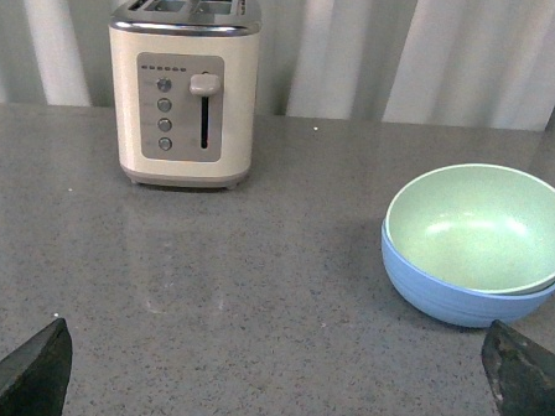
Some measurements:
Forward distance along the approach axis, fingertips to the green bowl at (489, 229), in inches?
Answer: 11.4 in
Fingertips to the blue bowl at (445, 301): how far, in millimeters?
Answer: 287 mm
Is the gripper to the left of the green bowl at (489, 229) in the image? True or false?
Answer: true
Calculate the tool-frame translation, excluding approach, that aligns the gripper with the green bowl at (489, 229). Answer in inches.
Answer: 8.6 in right / 5.4 in down
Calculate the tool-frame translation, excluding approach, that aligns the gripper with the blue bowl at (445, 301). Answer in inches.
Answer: 5.7 in right / 5.7 in down
